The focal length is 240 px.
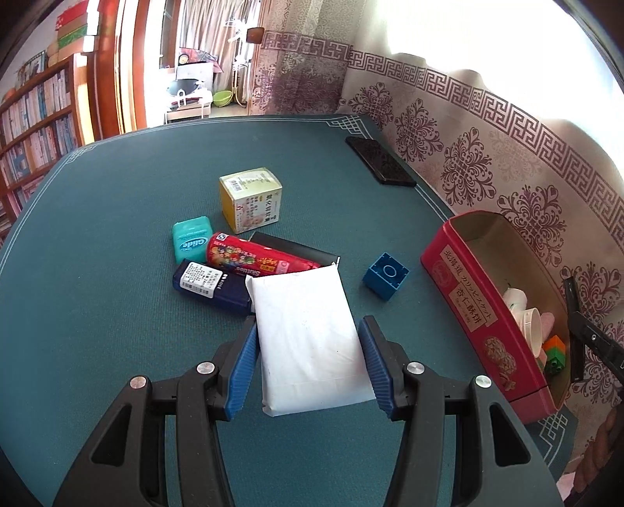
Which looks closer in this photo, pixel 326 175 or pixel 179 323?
pixel 179 323

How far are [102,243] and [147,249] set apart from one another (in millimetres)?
68

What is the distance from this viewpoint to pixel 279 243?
211 millimetres

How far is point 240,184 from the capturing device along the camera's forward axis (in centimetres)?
21.4

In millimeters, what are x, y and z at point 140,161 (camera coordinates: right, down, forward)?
(-276, -163, 298)

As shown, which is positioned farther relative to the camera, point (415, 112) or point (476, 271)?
point (415, 112)

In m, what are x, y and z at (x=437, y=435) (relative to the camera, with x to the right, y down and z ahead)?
(0.034, 0.047, 0.044)

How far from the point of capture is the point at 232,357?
0.083 m

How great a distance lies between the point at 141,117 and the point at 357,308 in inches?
93.03

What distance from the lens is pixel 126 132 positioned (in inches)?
35.49

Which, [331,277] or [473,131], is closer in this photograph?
[331,277]

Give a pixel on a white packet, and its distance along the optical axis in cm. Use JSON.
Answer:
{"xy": [310, 343], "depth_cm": 10.6}

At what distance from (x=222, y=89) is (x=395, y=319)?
15.346ft

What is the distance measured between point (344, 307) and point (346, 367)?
0.100ft

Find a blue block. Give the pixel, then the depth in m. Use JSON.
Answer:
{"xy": [386, 275], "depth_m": 0.204}

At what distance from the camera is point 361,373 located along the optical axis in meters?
0.100

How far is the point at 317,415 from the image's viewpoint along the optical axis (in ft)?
0.459

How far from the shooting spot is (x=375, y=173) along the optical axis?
1.168ft

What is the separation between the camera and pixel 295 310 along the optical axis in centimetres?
11.5
